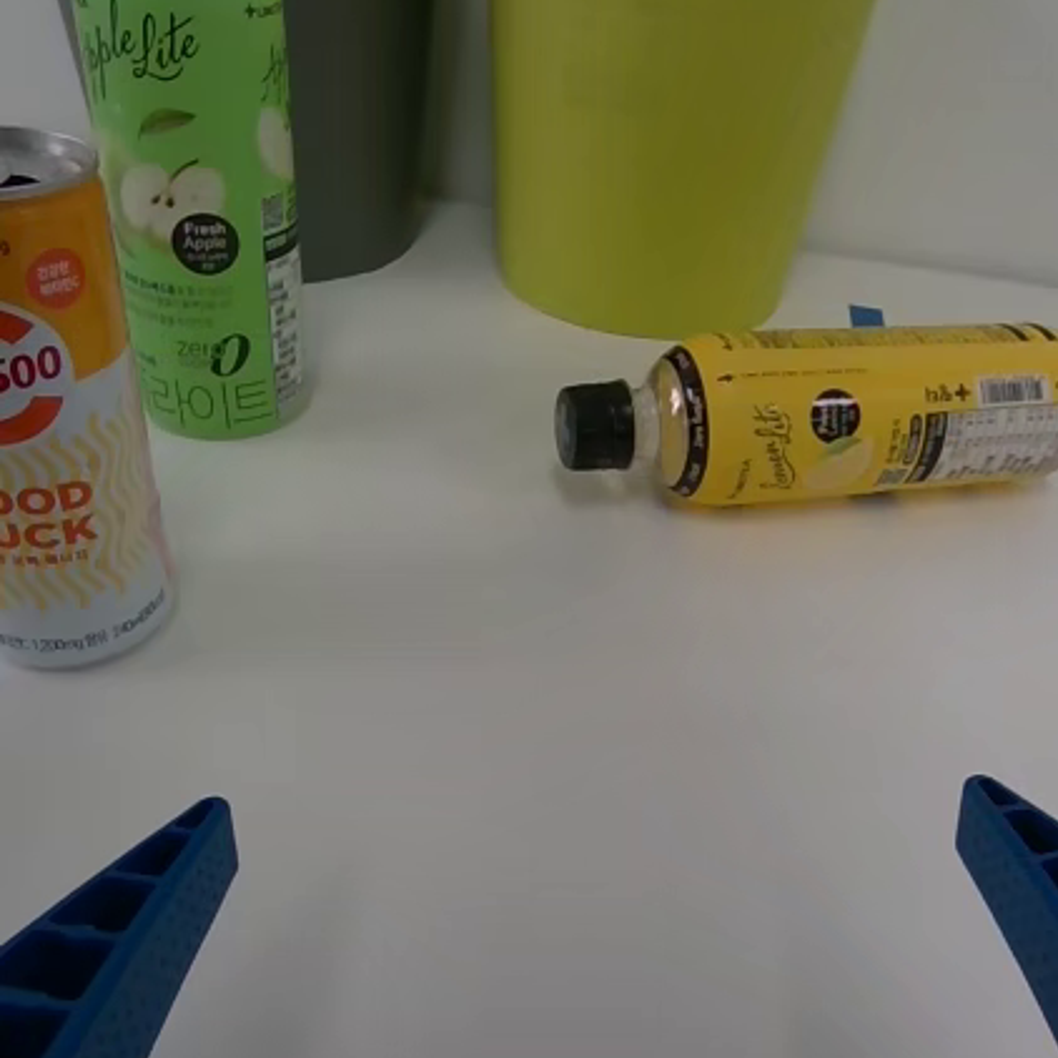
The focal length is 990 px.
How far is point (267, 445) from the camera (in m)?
0.377
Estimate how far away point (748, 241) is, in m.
0.479
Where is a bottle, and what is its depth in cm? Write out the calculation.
Location: (181, 36)
Endpoints: (92, 114), (287, 85)
Apparent size = sqrt((287 - 92)**2 + (114 - 85)**2) = 197 px
Actual size ~ 6.2 cm
Depth = focal length * actual size / apparent size = 990 * 6.2 / 197 = 31.2 cm
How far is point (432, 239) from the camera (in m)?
0.573
